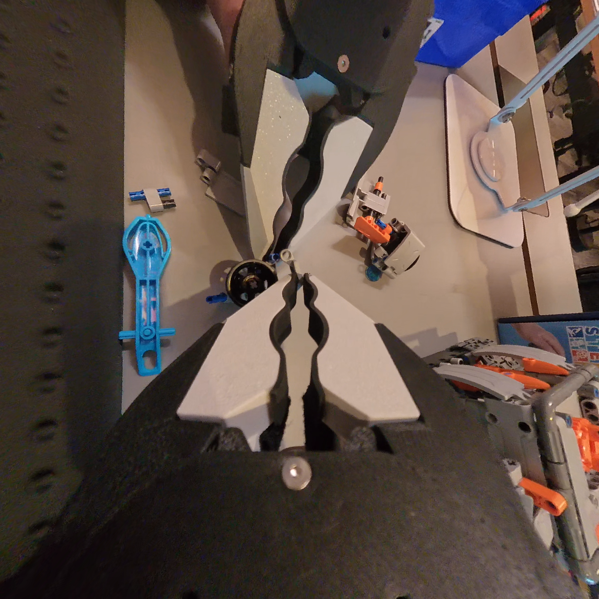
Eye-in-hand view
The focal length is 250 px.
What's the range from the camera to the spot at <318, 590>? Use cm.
3.7 cm.
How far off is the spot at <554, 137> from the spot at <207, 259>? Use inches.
121.6 in.
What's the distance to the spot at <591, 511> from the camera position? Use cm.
13.6 cm.
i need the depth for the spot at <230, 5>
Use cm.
11.9 cm.
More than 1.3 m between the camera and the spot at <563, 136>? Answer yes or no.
Yes.
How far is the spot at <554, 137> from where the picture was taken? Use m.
2.024 m.
